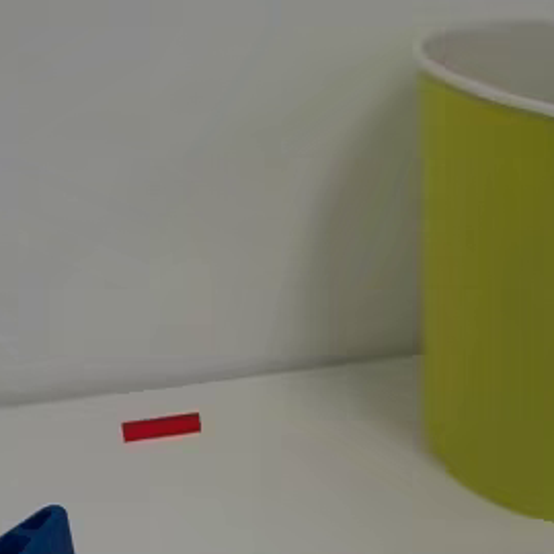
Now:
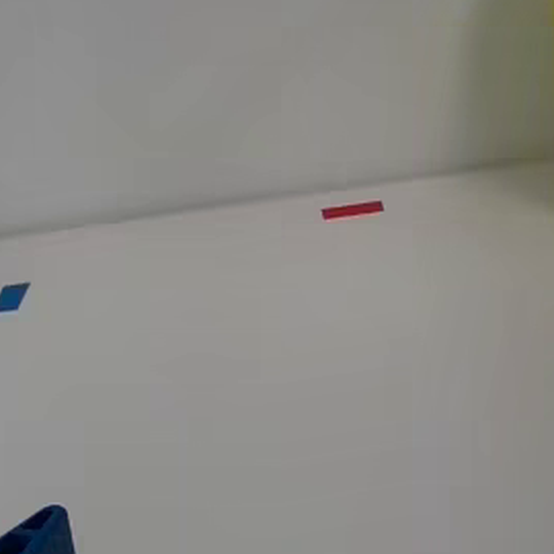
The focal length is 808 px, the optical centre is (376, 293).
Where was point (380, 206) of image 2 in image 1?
[196, 423]
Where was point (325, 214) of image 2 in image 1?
[125, 431]
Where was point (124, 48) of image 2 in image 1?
out of view
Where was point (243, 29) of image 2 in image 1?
[25, 208]
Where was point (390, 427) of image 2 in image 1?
out of view
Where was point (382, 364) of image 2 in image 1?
out of view
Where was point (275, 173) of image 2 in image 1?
[64, 371]
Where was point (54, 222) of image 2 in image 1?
out of view
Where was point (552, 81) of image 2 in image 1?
[406, 274]
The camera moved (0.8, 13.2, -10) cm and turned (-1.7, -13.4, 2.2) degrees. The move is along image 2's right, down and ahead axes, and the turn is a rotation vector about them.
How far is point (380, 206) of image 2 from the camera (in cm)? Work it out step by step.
In image 1: (196, 423)
Lens distortion: small
Without the rotation = (196, 423) rotated by (1.7, 13.4, -2.2) degrees = (393, 399)
Disparity in y = 399 − 206 = 193 px
Pixels from centre = 399 − 293 = 106 px
Depth = (focal length × move down − pixels from centre × move ahead) / disparity = (808 × 13.2 − 106 × (-10)) / 193 = (10665.6 − (-1060)) / 193 = 11725.6 / 193 = 60.8 cm
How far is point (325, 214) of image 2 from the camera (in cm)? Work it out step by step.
In image 1: (125, 431)
Lens distortion: small
Without the rotation = (125, 431) rotated by (1.7, 13.4, -2.2) degrees = (327, 407)
Disparity in y = 407 − 214 = 193 px
Pixels from centre = 407 − 293 = 114 px
Depth = (focal length × move down − pixels from centre × move ahead) / disparity = (808 × 13.2 − 114 × (-10)) / 193 = (10665.6 − (-1140)) / 193 = 11805.6 / 193 = 61.2 cm
